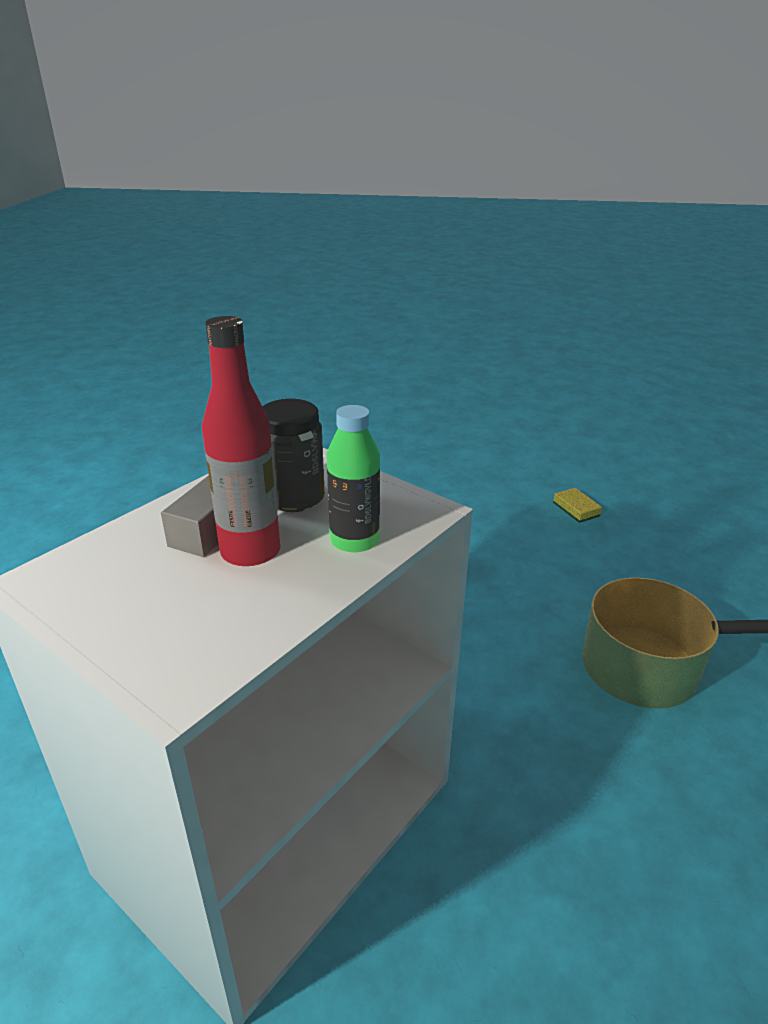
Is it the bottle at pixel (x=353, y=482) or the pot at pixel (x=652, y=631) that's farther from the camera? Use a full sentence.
Given the bottle at pixel (x=353, y=482) and the pot at pixel (x=652, y=631), the farther one from the lens is the pot.
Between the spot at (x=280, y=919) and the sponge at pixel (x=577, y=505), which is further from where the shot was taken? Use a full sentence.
Checking the sponge at pixel (x=577, y=505) against the spot at (x=280, y=919), the farther from the camera turns out to be the sponge at pixel (x=577, y=505).
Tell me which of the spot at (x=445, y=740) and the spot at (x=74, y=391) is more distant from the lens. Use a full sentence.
Depth comparison of the spot at (x=445, y=740) and the spot at (x=74, y=391): the farther is the spot at (x=74, y=391).
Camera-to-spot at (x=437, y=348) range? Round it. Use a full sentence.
The spot at (x=437, y=348) has a depth from the camera of 253 centimeters.
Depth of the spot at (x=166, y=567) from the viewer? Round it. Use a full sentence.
The z-distance from the camera to the spot at (x=166, y=567) is 68 centimeters.
